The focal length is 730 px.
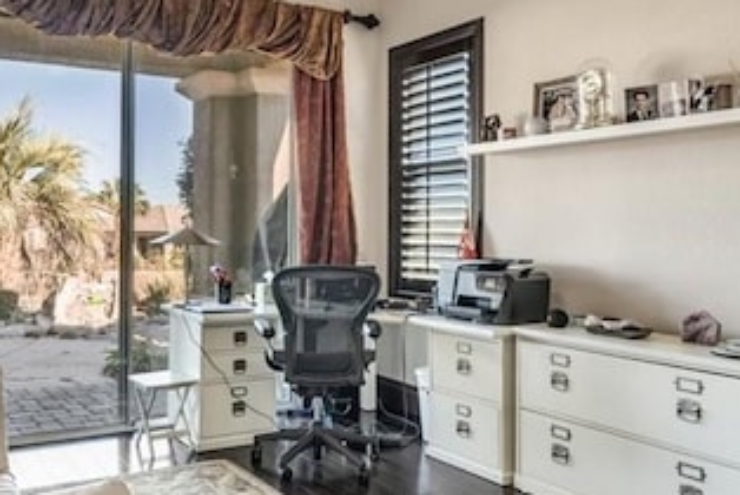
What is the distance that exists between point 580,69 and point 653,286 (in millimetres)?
1110

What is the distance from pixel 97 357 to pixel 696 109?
323 centimetres

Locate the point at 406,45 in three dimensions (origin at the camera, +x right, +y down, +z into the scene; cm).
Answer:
(21, -133, 490)

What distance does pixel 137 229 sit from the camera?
4.16m

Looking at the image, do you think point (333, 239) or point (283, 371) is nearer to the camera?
point (283, 371)

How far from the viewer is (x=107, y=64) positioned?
406 cm

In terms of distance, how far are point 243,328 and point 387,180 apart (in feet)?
5.31

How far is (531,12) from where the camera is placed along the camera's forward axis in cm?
414

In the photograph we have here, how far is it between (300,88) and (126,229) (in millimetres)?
1469

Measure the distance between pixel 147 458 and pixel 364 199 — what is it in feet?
7.38

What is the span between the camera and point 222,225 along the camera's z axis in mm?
4562

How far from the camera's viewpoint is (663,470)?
3094 mm

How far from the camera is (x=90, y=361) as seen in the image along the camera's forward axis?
4.07 metres

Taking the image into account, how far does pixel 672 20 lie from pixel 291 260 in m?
2.49

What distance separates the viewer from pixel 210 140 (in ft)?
14.8

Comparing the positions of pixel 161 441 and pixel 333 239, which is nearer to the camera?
pixel 161 441

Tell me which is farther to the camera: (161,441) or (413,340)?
(413,340)

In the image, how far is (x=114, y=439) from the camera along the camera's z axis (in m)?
3.97

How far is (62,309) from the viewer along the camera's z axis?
3946 mm

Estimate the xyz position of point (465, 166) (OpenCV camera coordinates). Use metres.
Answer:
(0.53, -0.49, 4.54)

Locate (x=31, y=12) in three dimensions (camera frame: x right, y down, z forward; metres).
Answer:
(-1.76, -1.23, 3.52)
